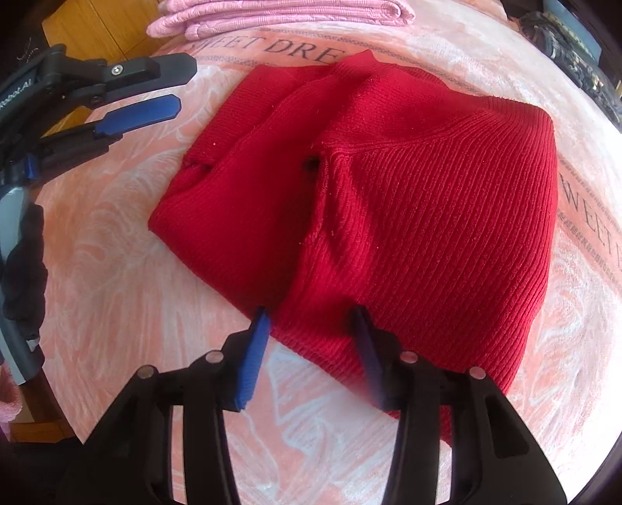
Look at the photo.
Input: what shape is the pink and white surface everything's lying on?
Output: round
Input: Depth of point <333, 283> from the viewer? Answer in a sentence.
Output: The camera is separated from point <333, 283> by 11.3 cm.
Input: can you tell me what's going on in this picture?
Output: a red ribbed knit garment lies on a round pink and white patterned surface, with black gripper jaws in front of it, another gripper at the left and a folded pink cloth at the top.
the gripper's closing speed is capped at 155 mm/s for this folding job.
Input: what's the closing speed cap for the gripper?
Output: it's capped at 155 mm/s.
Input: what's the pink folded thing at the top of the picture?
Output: a folded pink cloth
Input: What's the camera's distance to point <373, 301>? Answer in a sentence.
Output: The scene depth at point <373, 301> is 11.1 cm.
